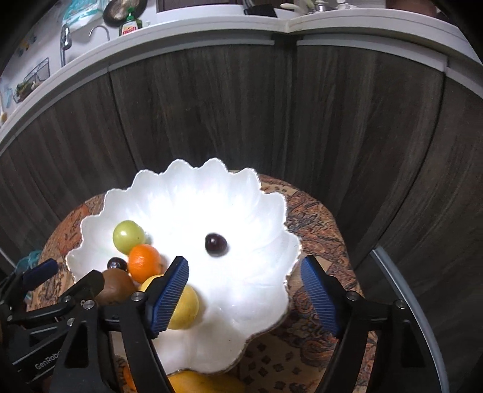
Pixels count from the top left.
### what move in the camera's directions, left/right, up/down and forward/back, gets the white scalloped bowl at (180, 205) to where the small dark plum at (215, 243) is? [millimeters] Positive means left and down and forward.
(-65, 46, -63)

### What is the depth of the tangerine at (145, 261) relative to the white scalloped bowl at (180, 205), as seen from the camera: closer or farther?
closer

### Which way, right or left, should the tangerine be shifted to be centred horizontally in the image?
right

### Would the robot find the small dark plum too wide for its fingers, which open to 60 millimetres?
no

